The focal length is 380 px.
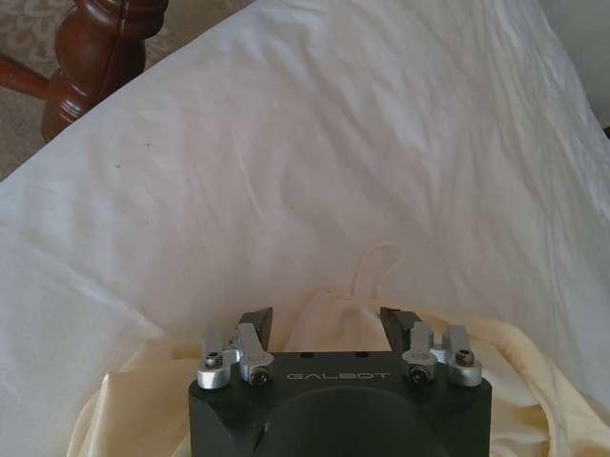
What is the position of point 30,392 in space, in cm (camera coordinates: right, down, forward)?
(-10.8, 6.2, 14.5)

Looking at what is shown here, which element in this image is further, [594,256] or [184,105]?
[594,256]

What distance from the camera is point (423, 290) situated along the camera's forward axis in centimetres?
33.9

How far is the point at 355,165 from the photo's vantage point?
325 mm

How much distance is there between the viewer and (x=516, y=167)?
553 millimetres

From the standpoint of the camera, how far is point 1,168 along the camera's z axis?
2.290 ft

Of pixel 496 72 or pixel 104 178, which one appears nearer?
pixel 104 178

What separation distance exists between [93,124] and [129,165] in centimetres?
3.6

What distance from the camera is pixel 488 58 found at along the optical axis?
26.29 inches

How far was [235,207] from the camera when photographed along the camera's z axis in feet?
0.76

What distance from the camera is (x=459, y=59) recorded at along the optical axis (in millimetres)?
554

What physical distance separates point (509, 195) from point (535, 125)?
0.945 feet

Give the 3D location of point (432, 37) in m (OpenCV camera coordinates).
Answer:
(0.172, -0.269, 0.512)

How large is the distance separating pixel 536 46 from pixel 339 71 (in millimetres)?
938

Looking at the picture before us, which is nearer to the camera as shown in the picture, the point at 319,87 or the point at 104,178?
the point at 104,178

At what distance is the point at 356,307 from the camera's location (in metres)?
0.26

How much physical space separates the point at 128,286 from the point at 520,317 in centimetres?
44.0
